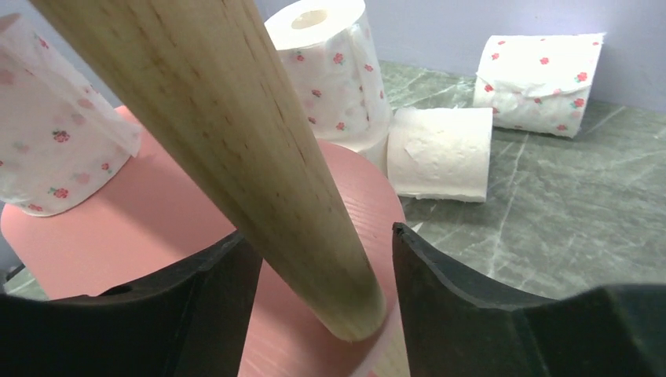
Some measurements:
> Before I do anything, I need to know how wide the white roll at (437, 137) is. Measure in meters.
0.099
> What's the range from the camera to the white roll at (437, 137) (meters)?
0.346
